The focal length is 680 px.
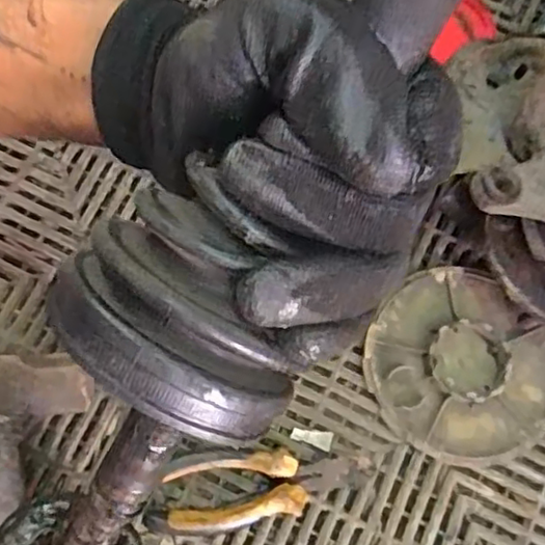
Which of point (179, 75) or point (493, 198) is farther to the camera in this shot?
point (493, 198)

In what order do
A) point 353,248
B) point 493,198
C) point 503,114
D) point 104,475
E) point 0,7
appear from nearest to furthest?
point 353,248, point 0,7, point 104,475, point 493,198, point 503,114

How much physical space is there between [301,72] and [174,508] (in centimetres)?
36.4

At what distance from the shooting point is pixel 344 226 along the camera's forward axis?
194 millimetres

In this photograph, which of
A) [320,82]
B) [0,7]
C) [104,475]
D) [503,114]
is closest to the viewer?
[320,82]

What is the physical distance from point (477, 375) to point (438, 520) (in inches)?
4.14

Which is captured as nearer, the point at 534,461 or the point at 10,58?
the point at 10,58

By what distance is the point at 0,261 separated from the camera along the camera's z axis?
49.4cm

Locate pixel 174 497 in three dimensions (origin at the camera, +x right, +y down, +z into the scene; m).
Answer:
(-0.068, 0.156, 0.465)

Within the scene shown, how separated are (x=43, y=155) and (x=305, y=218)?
387 millimetres

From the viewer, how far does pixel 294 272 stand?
18.8cm

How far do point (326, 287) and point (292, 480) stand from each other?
30.5 cm

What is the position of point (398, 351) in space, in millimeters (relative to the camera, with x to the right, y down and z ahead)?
(89, 57, 504)

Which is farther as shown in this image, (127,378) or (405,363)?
(405,363)

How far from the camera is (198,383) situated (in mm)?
190

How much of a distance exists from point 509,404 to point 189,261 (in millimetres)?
370

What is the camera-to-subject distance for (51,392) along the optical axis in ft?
1.427

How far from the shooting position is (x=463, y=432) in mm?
498

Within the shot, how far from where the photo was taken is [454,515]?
1.596ft

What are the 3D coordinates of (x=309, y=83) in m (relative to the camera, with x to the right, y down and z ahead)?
(0.009, -0.047, 0.172)

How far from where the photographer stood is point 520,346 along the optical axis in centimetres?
51.2

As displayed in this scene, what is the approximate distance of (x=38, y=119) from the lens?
255 millimetres

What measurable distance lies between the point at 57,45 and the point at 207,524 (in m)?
0.327
